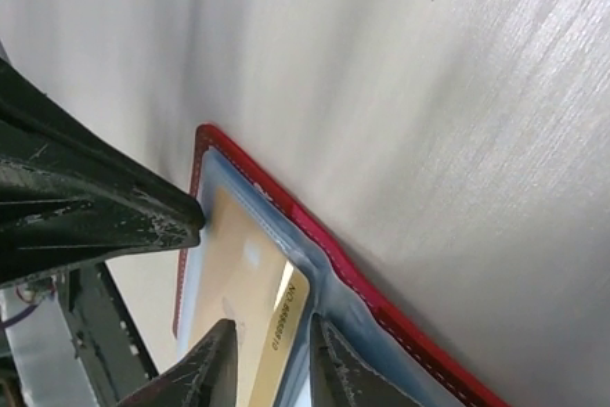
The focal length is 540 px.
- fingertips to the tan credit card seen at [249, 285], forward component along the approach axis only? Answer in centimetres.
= 2.2
